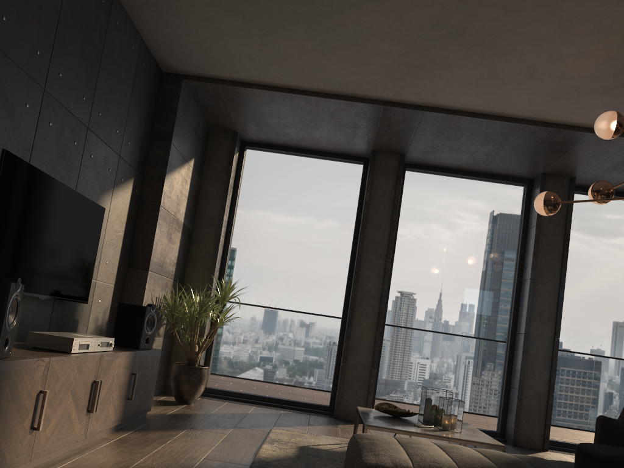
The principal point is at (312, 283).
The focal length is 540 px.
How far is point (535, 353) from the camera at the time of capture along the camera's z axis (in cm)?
584

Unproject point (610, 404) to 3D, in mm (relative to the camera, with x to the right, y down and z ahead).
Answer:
(3339, 1361, 6023)

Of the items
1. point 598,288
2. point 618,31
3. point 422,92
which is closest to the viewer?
point 618,31

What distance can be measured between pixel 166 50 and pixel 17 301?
3.03m

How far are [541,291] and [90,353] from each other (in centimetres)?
471

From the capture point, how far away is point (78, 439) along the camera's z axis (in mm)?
3084

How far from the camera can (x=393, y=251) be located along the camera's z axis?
20.4 ft

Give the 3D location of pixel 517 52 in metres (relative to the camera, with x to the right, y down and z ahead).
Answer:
(1.47, -1.65, 3.86)

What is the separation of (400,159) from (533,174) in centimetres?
153

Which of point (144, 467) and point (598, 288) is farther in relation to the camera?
point (598, 288)

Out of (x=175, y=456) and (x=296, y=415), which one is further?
(x=296, y=415)

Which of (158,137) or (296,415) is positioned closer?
(158,137)

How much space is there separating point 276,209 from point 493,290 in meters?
2.68

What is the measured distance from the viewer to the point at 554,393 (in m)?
6.05

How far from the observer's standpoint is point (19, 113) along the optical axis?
2.95 meters

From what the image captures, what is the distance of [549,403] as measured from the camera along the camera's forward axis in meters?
5.75

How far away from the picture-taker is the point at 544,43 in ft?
12.2

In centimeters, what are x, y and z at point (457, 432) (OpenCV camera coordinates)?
(102, 105, 378)

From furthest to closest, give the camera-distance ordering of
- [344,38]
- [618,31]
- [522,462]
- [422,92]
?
1. [422,92]
2. [344,38]
3. [618,31]
4. [522,462]

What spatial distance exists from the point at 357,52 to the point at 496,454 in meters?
3.08

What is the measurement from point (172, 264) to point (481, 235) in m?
3.49

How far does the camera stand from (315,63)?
443cm

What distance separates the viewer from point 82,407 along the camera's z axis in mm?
3072
